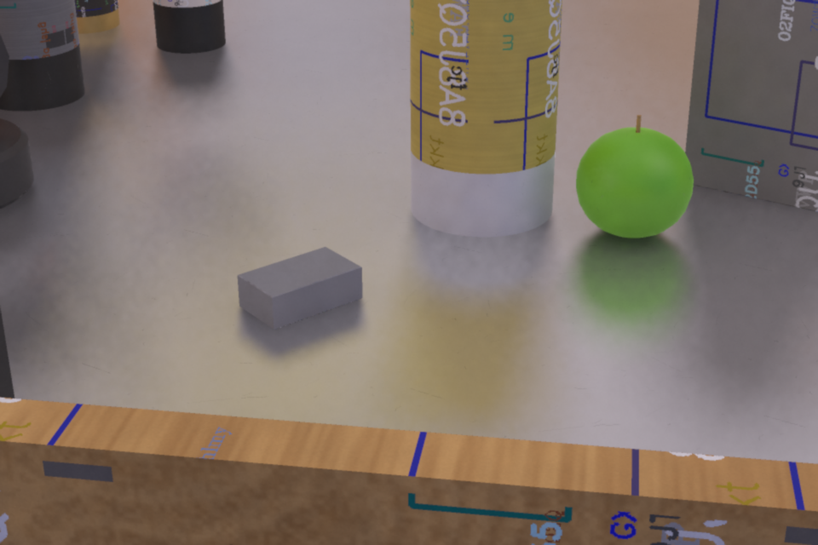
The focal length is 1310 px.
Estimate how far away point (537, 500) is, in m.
0.316
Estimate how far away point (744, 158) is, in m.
0.823
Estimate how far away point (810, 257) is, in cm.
75.1
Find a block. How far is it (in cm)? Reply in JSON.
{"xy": [300, 287], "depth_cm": 67.7}
